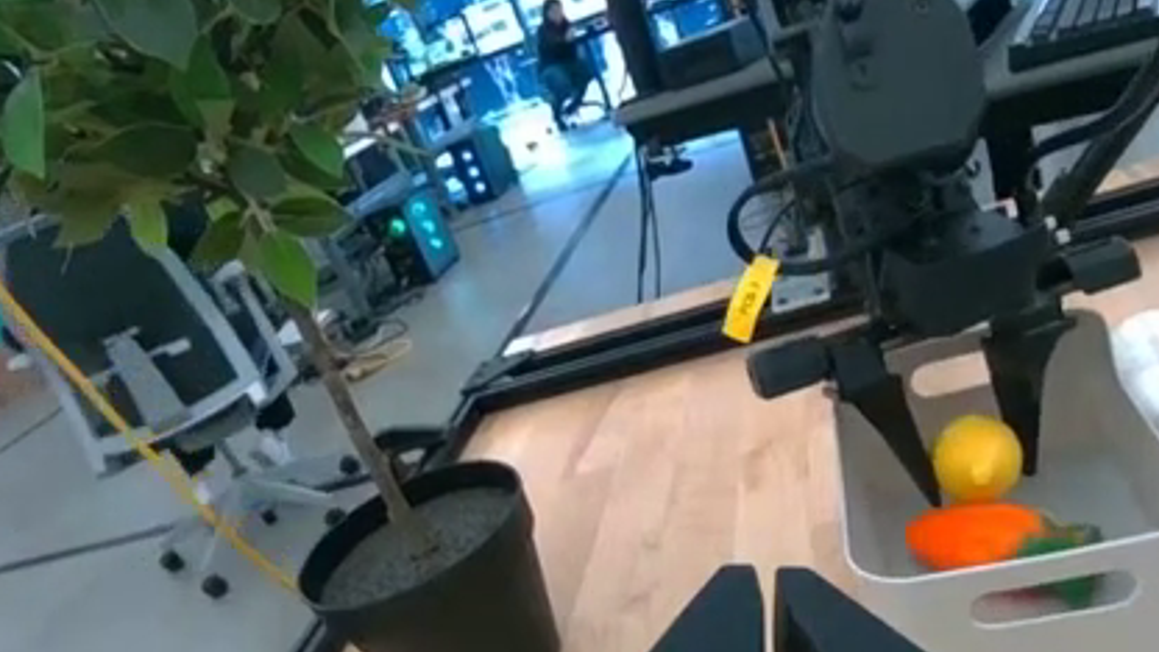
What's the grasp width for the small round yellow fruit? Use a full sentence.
The span of the small round yellow fruit from edge to edge is 0.039 meters.
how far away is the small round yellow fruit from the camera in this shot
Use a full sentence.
The image puts the small round yellow fruit at a depth of 0.418 meters.
